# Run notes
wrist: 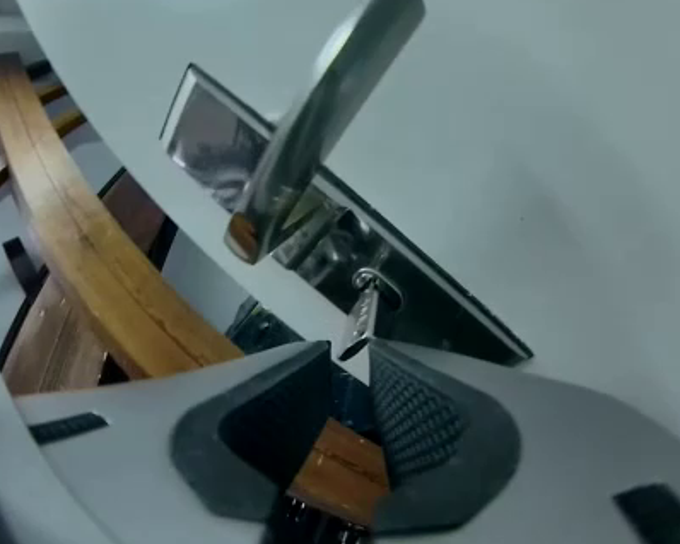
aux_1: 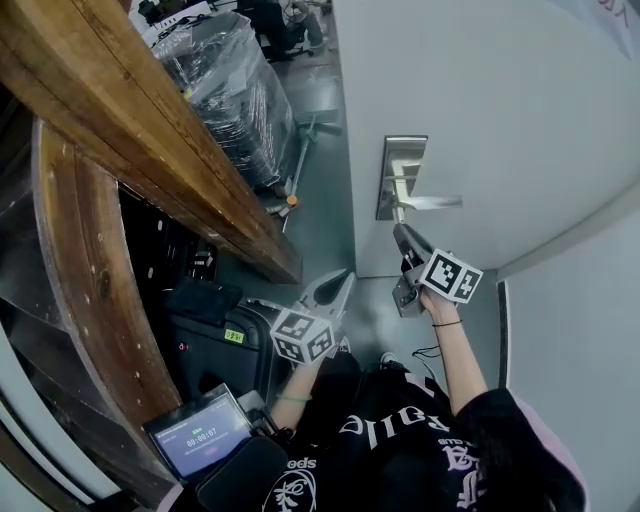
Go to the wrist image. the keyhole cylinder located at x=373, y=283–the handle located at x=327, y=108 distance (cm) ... 11.8
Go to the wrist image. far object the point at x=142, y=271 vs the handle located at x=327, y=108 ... point at x=142, y=271
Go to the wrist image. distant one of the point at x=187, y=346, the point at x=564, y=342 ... point at x=187, y=346
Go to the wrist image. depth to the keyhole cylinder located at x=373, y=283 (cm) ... 17.2
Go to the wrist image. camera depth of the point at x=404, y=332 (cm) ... 18.9
